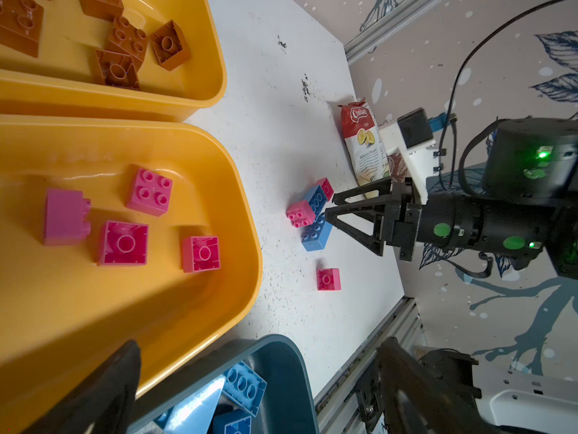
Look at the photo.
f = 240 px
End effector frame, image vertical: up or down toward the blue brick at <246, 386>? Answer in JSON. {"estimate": "down"}
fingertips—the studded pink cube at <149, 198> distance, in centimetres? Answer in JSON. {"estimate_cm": 16.7}
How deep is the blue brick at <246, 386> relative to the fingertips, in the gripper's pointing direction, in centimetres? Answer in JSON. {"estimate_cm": 8.9}
